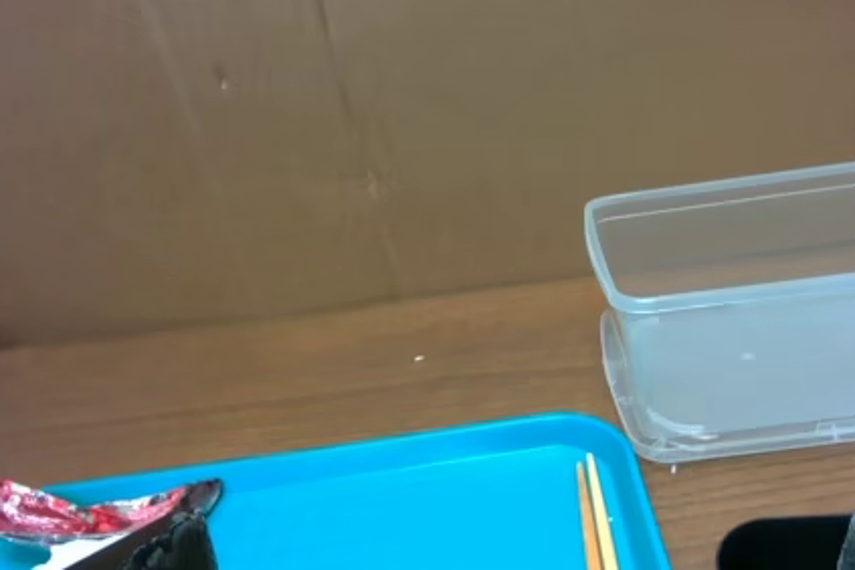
Question: Should the gripper translate right or left in the image frame to decrease separation from the red shiny wrapper?
Answer: Left

Question: After a forward step of 41 cm, would the gripper's fingertips sit beyond the red shiny wrapper? True or false?
Answer: True

